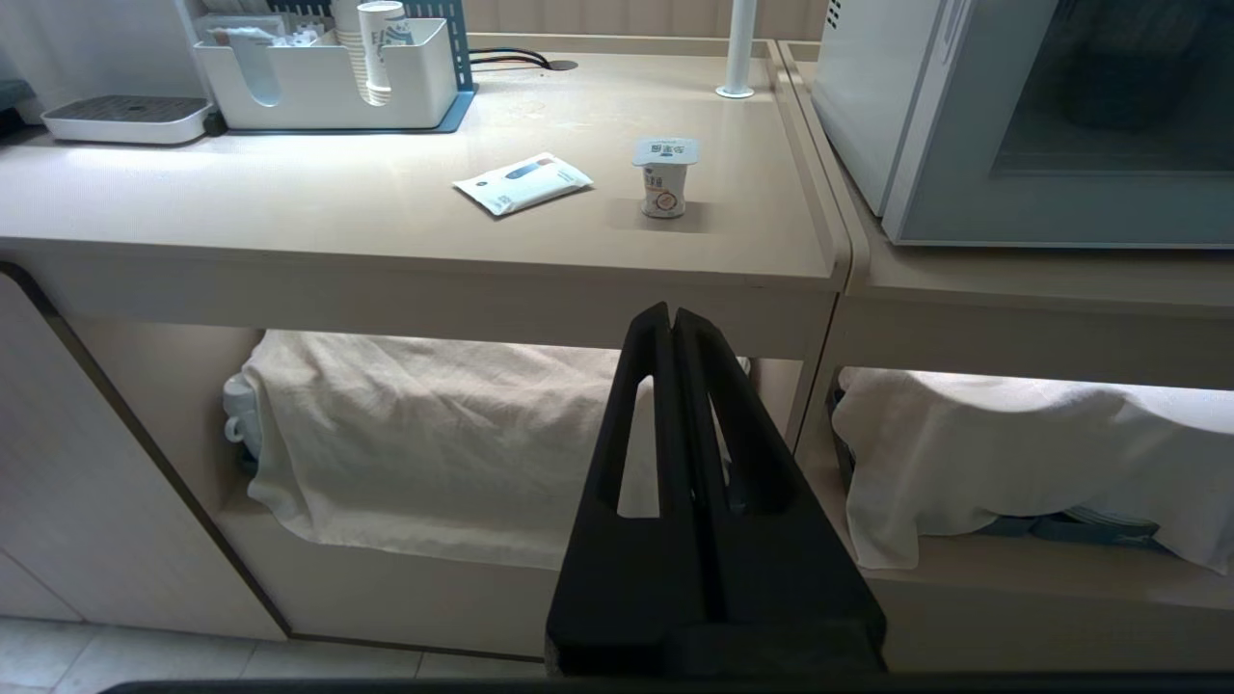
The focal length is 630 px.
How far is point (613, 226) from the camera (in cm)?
62.2
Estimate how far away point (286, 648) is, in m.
1.192
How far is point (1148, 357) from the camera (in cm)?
57.1
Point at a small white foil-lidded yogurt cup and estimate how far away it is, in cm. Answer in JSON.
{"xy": [666, 155], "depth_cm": 60.3}
